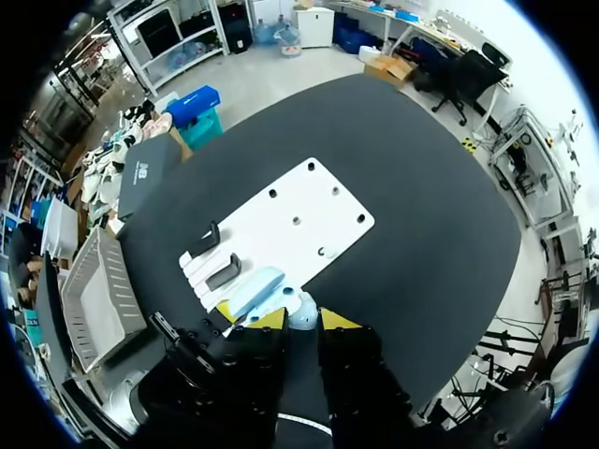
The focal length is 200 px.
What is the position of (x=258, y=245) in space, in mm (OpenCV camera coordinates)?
(-68, 16, 293)

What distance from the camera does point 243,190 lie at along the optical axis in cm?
32.6

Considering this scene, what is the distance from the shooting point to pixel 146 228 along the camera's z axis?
1.038ft

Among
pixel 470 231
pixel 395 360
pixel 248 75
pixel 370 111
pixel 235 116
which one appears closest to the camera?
pixel 395 360

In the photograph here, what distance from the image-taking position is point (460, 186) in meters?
0.325

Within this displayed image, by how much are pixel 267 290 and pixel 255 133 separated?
0.345 meters

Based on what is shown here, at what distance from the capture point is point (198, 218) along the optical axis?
0.316 m

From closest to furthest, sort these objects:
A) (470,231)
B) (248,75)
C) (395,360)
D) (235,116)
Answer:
(395,360) → (470,231) → (235,116) → (248,75)

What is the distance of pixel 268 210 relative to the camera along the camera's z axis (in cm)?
30.7

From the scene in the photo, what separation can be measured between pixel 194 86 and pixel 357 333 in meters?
2.703

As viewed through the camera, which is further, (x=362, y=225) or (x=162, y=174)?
(x=162, y=174)

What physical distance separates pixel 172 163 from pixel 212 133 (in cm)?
56.4

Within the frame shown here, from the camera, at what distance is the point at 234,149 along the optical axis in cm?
35.1

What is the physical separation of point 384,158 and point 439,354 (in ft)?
1.267

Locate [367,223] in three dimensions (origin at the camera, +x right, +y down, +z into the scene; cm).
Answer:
(10.0, -1.9, 29.9)

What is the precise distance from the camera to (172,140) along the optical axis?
22.83 inches

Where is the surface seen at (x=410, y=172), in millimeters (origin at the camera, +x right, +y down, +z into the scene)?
(208, -121, 331)

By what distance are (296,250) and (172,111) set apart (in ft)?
4.088

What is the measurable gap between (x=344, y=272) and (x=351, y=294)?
0.113 ft

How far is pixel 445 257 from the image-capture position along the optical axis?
0.290 m

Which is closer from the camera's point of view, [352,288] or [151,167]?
[352,288]

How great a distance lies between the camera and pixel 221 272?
0.258 meters

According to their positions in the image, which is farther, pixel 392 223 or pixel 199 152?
pixel 199 152
